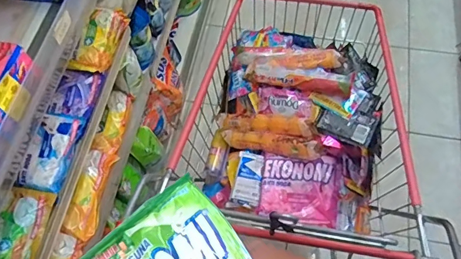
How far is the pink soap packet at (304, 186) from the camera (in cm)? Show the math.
Edges: (260, 191), (339, 191)
Real size ≈ 15.6 cm
Apparent size = 339 - 260 = 79 px
Focal length ≈ 420 px
Distance = focal length × real size / apparent size = 420 × 15.6 / 79 = 82.9 cm
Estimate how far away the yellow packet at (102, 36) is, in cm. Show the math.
Edges: (114, 9), (86, 71)
Real size ≈ 15.7 cm
Apparent size = √((114 - 86)² + (71 - 9)²) = 68 px
Distance = focal length × real size / apparent size = 420 × 15.7 / 68 = 97.0 cm
